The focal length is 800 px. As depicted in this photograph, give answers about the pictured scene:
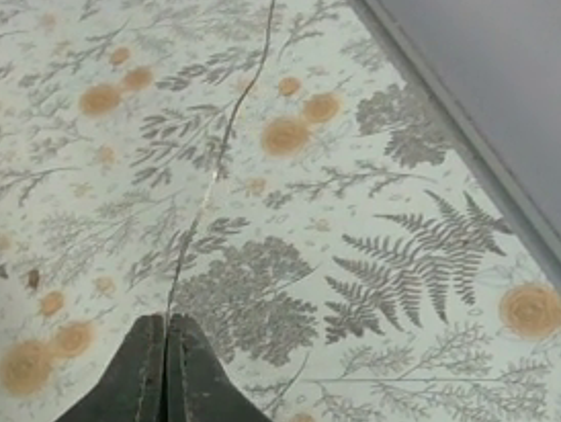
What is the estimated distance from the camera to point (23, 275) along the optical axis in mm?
634

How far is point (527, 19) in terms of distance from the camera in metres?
0.557

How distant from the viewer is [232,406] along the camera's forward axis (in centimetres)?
9.7

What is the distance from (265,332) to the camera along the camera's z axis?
579 mm

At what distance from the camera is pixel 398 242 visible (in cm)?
60.7

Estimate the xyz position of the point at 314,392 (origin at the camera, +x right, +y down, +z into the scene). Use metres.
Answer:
(0.022, 0.123, 0.551)

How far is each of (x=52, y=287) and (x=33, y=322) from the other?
3.2cm

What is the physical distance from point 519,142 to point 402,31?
16.7 cm

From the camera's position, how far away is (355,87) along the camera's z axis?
69.6 centimetres

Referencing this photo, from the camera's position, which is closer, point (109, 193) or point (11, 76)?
point (109, 193)

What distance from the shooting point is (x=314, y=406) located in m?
0.545

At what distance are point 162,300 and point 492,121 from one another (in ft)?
0.974

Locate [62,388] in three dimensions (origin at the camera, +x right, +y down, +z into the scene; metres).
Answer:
(-0.161, 0.131, 0.574)

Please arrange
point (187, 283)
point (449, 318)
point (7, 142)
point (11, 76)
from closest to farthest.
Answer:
point (449, 318) → point (187, 283) → point (7, 142) → point (11, 76)

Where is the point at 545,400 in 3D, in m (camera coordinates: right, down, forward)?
(0.166, 0.120, 0.530)

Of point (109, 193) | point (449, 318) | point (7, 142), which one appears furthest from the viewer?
point (7, 142)

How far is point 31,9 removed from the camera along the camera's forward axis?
81.9 centimetres

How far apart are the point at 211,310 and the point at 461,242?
0.615ft

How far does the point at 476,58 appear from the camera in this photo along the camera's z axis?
0.651 meters

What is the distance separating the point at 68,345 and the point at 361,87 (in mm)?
323

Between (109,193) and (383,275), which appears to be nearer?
(383,275)

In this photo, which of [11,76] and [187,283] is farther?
[11,76]

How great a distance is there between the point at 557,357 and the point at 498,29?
23.2 centimetres
